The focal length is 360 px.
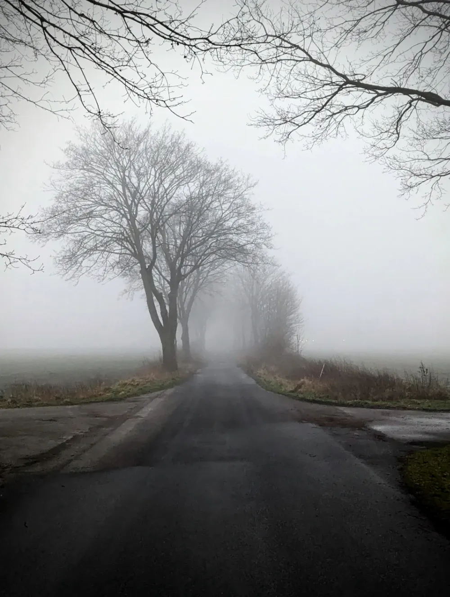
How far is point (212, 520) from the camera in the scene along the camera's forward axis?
3.53 metres

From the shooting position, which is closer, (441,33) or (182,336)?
(441,33)

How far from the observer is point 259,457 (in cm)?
549

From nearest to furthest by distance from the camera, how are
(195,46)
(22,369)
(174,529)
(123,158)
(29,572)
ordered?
(29,572), (174,529), (195,46), (123,158), (22,369)

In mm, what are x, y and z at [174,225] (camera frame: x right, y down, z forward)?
(-3295, -4803, 23656)

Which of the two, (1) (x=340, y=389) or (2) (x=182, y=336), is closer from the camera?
(1) (x=340, y=389)

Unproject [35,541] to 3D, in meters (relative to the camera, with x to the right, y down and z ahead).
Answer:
(-1.69, 2.16, 3.20)

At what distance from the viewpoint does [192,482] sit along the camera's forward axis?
14.8ft

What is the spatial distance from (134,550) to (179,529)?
0.47 metres

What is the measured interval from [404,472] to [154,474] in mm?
3237

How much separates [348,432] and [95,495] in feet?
15.5

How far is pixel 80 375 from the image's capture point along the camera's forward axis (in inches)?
998

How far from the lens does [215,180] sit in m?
20.5

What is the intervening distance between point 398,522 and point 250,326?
189ft

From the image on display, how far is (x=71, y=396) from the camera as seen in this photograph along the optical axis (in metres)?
11.8

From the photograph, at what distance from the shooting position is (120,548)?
10.0ft

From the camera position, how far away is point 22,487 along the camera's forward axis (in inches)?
170

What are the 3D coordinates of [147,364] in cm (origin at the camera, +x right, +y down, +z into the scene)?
(-513, 438, 2394)

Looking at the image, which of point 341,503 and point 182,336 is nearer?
point 341,503

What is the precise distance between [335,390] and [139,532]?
1009 cm

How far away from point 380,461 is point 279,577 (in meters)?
3.08

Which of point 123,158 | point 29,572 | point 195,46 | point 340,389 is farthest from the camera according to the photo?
point 123,158

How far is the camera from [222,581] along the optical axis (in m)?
2.63
